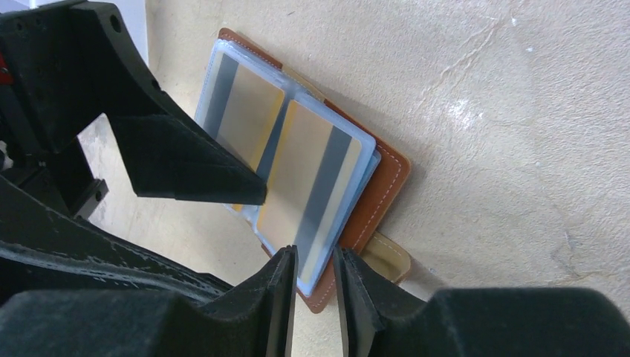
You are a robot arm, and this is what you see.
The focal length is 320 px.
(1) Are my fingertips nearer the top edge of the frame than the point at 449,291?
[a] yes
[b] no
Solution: a
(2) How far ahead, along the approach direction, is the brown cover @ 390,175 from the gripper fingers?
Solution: 0.6 inches
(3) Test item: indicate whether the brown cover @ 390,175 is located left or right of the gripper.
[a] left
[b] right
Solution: b
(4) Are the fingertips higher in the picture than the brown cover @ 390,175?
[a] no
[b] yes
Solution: a
